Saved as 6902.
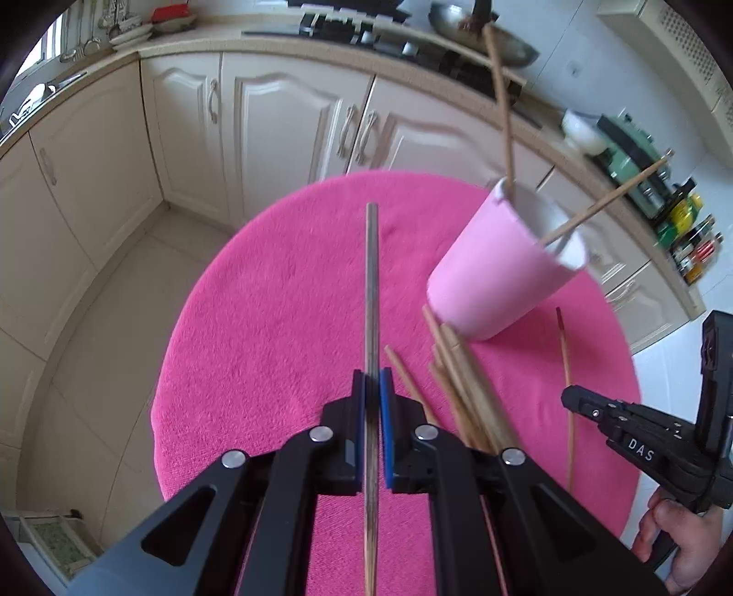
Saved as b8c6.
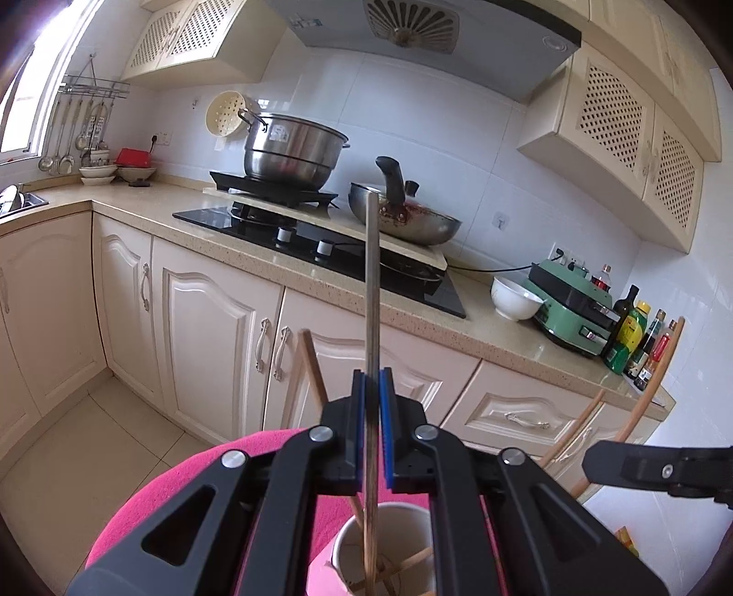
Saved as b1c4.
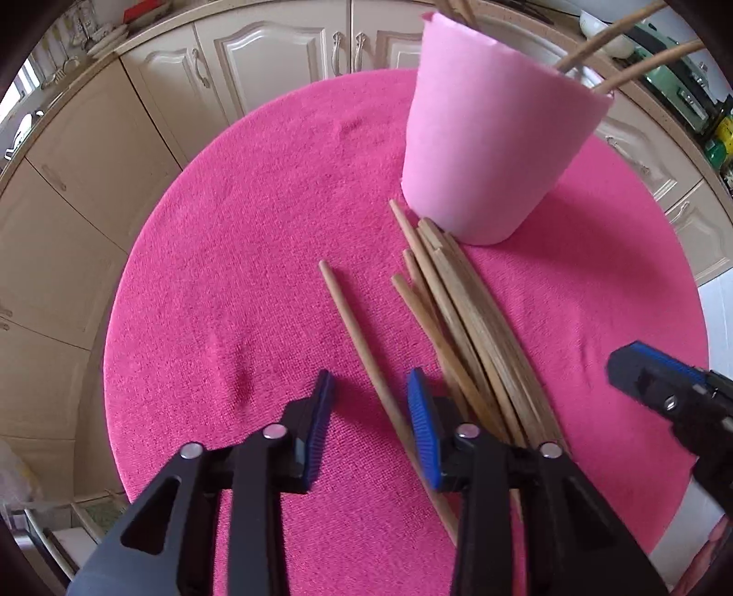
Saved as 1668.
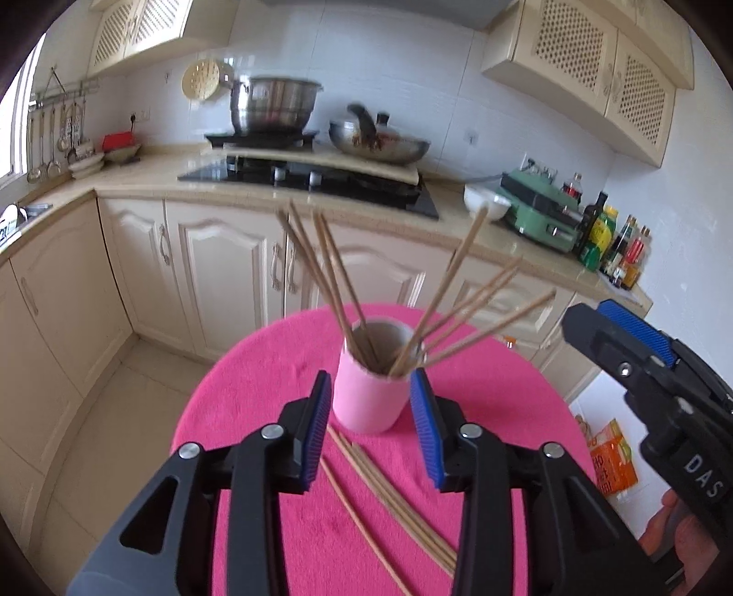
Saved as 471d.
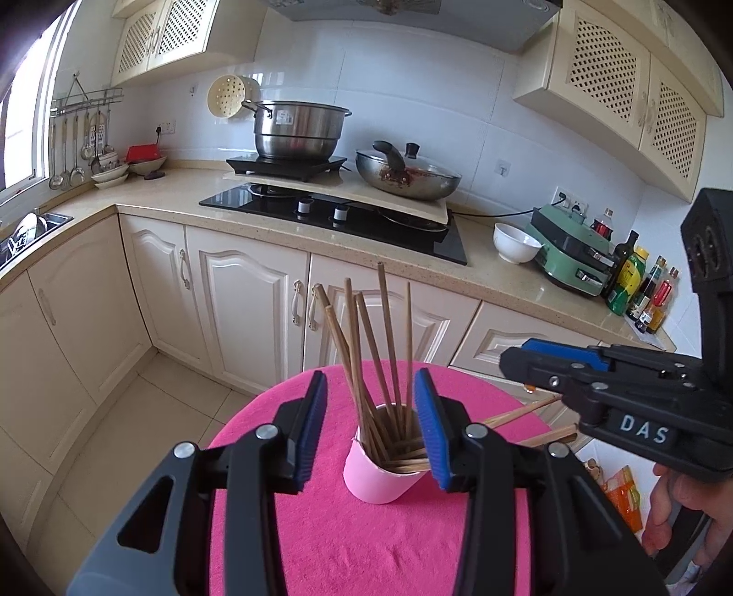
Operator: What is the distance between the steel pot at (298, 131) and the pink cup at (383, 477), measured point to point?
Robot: Roughly 793 mm.
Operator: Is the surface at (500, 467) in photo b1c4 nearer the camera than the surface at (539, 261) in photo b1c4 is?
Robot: yes
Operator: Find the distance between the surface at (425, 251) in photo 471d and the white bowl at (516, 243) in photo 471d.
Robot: About 266 mm apart.
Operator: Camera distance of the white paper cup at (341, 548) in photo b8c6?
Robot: It's about 108 mm away.
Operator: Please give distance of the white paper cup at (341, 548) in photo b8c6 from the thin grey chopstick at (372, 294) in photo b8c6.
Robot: Just about 138 mm.
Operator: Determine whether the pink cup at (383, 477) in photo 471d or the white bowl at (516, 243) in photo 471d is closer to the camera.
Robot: The pink cup is closer to the camera.
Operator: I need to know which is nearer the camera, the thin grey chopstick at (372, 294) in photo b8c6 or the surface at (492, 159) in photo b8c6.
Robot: The thin grey chopstick at (372, 294) in photo b8c6 is closer to the camera.
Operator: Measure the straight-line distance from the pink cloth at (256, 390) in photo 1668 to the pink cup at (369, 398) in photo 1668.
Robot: It's about 147 mm.
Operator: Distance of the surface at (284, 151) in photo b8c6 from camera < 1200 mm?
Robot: yes
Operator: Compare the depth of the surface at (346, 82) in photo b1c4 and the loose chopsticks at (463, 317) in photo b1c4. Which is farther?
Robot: The more distant is the surface at (346, 82) in photo b1c4.
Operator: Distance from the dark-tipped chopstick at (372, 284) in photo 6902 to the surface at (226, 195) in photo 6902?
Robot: Around 925 mm.
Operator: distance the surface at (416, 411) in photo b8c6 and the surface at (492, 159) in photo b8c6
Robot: Roughly 1036 mm.
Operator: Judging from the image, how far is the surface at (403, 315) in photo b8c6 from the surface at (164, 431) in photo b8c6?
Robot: Straight line: 1005 mm.
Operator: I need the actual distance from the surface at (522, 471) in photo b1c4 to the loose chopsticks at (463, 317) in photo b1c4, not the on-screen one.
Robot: Around 79 mm.
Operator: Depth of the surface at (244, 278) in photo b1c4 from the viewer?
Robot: Depth: 137 mm.
